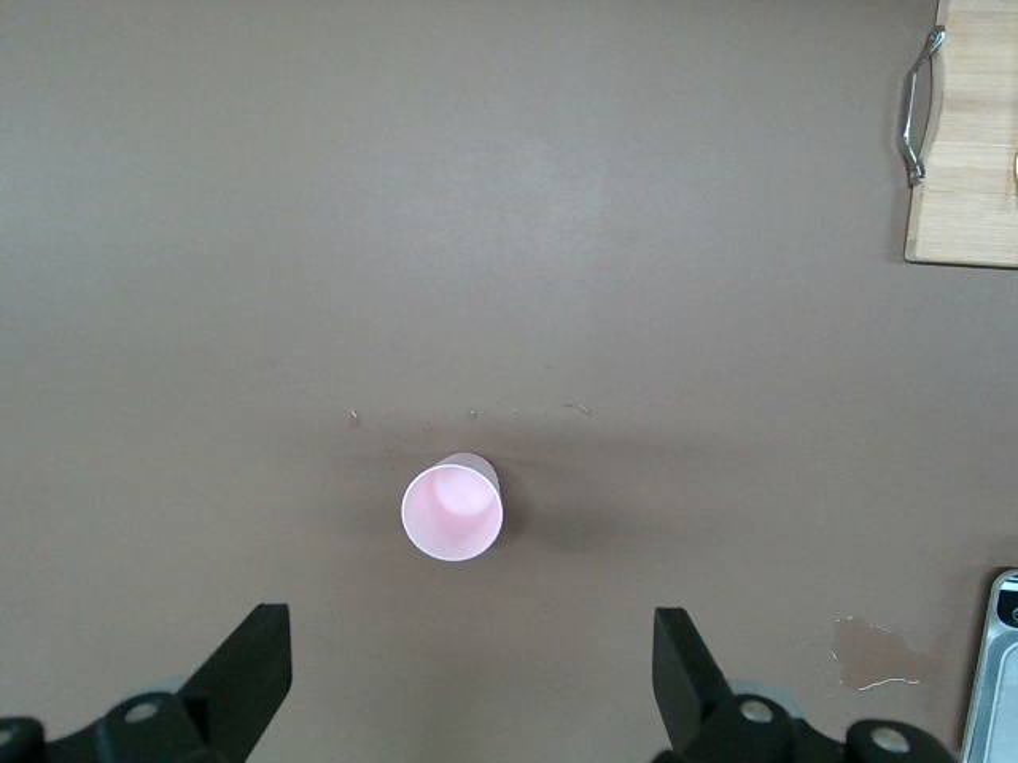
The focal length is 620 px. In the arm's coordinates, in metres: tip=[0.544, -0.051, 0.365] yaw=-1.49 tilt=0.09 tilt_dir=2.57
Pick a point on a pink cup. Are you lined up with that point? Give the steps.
Pink cup: at (454, 501)
Going straight down, the gripper lands at: (526, 390)
Gap right in the image ≈ -0.064 m
Gap up in the image ≈ -0.096 m
Image right, in the arm's axes = (cos(yaw), sin(yaw)) = (cos(-1.49), sin(-1.49)) = (0.081, -0.997)
Image up, in the arm's axes = (-sin(yaw), cos(yaw)) = (0.997, 0.081)
Move = gap right × image right + gap up × image up = -0.064 × (0.081, -0.997) + (-0.096) × (0.997, 0.081) = (-0.101, 0.056) m
Goal = tip + move = (0.544, -0.051) + (-0.101, 0.056) = (0.443, 0.005) m
Length of the move = √((-0.101)² + 0.056²) = 0.115 m
Lined up (within 0.02 m)? 0.115 ≥ 0.02, so no
